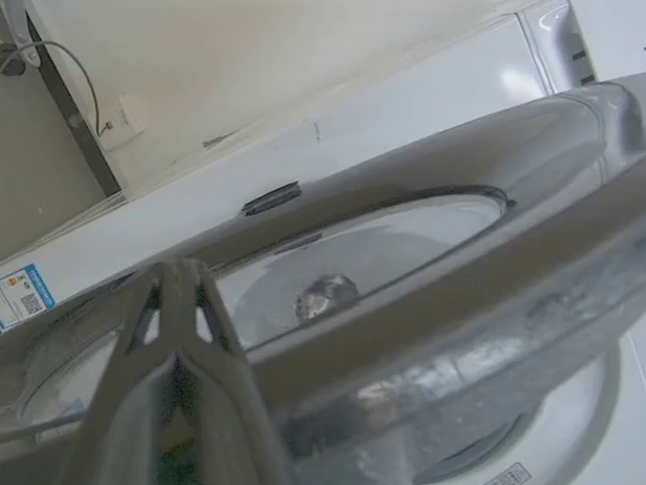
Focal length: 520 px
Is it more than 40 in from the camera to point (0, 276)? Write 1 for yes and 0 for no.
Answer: 0
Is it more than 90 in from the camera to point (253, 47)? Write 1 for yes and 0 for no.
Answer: 0
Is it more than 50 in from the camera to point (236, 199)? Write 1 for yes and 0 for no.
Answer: 0
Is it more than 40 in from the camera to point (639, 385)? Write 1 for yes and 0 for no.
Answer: 0
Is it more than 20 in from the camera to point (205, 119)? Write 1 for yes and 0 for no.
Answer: 1
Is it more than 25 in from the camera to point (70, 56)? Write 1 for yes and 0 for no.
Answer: 1
